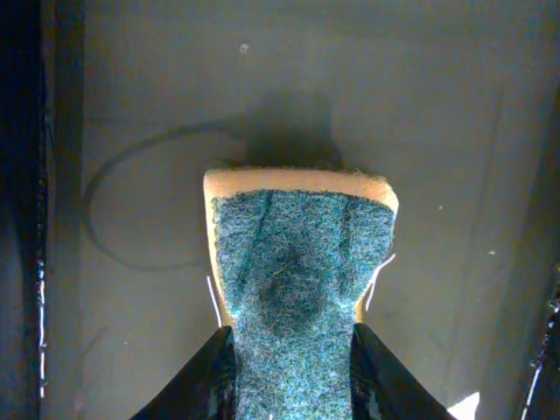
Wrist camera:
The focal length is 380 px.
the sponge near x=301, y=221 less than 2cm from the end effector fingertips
no
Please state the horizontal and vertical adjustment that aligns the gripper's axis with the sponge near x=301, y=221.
right: 0.2cm, up: 2.6cm
